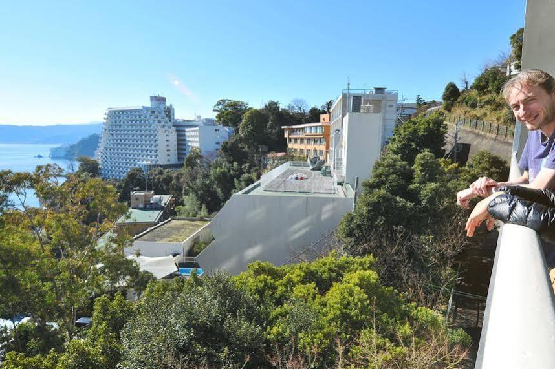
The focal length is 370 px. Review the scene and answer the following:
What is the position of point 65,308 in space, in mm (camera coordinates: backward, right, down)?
(-9890, -5734, 3370)

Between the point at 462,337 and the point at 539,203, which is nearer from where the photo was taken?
the point at 539,203

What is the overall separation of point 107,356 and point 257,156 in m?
31.0

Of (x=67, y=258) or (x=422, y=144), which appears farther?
(x=422, y=144)

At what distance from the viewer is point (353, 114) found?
17617 millimetres

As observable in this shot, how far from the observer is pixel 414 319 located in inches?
259

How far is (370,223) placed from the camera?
1033 cm

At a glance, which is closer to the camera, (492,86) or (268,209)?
(268,209)

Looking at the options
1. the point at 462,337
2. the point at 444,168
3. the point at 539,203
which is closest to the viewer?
the point at 539,203

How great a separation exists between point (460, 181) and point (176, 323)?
32.6ft

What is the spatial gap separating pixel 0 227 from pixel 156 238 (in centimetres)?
954

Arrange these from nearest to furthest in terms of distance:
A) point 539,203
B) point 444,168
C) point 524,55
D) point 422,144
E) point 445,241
point 539,203, point 524,55, point 445,241, point 444,168, point 422,144

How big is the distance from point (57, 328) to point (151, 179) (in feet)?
116

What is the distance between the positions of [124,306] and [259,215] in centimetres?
741

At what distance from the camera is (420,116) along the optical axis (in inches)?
726

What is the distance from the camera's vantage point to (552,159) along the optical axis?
1587 mm

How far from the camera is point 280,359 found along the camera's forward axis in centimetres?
495

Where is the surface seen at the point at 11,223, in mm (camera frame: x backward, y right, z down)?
(-10347, -7470, 1100)

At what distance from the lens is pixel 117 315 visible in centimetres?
662

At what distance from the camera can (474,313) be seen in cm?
829

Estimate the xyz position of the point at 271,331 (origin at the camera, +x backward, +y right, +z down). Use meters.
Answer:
(-5.60, -0.09, 2.27)

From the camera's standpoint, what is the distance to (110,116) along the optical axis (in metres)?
71.0

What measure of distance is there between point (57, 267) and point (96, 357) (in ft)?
17.5
